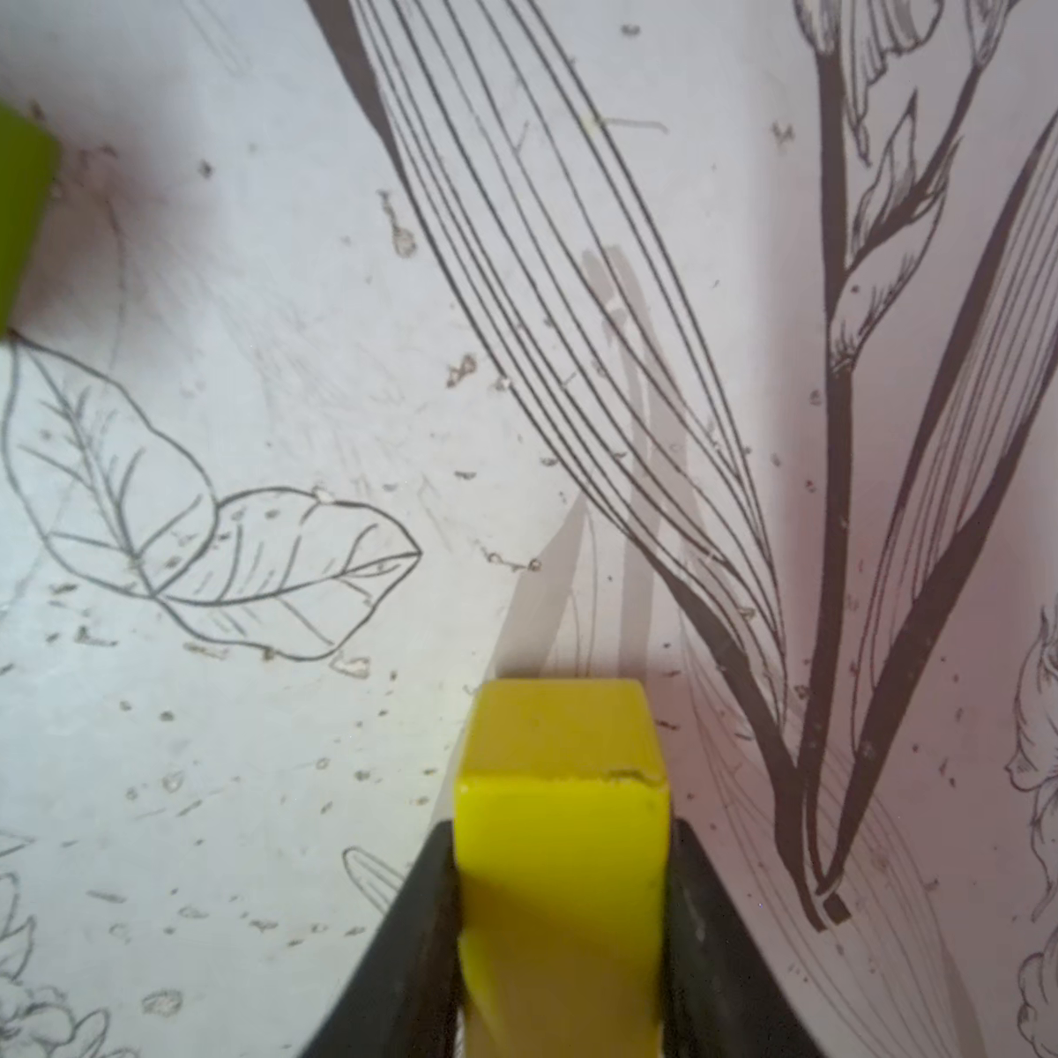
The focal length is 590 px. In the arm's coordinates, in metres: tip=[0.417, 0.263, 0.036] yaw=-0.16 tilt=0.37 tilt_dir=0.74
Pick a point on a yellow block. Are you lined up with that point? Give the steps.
Yellow block: pixel (565, 809)
Spot straight below the gripper: (564, 857)
Error right in the image ≈ -0.003 m
Error up in the image ≈ 0.016 m
Image right, in the arm's axes = (cos(yaw), sin(yaw)) = (cos(-0.16), sin(-0.16)) = (0.987, -0.159)
Image up, in the arm's axes = (-sin(yaw), cos(yaw)) = (0.159, 0.987)
Move = error right * image right + error up * image up = -0.003 * (0.987, -0.159) + 0.016 * (0.159, 0.987) = (0.000, 0.016) m
Target = tip + move = (0.417, 0.263) + (0.000, 0.016) = (0.417, 0.279) m
Length of the move = sqrt(0.000^2 + 0.016^2) = 0.016 m
Lined up (within 0.02 m)? 0.016 < 0.02, so yes
